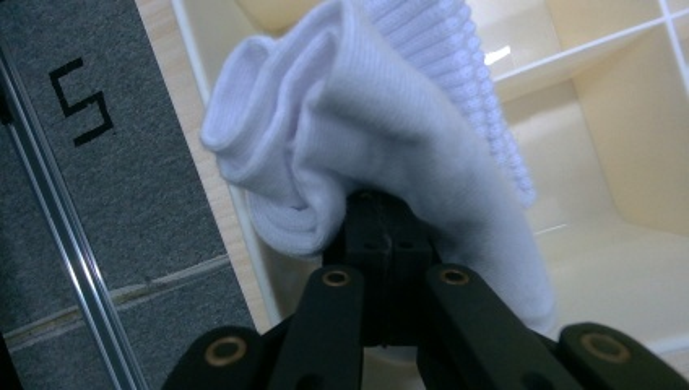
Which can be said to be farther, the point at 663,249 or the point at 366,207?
the point at 663,249

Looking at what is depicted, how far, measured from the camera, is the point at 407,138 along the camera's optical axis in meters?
0.081

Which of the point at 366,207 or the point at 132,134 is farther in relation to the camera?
the point at 132,134

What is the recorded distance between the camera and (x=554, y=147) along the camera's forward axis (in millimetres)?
142

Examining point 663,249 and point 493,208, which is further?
point 663,249

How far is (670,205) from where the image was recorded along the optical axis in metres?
0.114

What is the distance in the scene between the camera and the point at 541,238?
14.4 centimetres

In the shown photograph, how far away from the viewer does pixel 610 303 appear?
0.459ft

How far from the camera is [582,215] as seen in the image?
0.141 metres

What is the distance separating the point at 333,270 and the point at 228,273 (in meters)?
0.807

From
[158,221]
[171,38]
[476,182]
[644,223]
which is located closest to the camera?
[476,182]

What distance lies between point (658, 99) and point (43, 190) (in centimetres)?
113.1

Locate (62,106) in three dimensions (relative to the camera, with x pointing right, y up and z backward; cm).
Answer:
(-69.2, 21.9, -85.8)

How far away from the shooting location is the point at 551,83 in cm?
13.8

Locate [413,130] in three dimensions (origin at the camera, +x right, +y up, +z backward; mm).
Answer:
(16, 15, -79)

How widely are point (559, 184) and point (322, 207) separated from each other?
10.8 centimetres

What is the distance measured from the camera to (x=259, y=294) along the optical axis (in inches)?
6.32

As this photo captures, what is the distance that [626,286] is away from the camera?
139mm

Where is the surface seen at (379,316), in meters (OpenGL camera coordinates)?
(0.008, -0.028, -0.081)

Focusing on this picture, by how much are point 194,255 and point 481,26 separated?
822 millimetres

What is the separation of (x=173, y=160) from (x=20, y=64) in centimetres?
46.9

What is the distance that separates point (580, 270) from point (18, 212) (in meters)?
1.175

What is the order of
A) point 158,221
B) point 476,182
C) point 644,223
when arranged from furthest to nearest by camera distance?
1. point 158,221
2. point 644,223
3. point 476,182
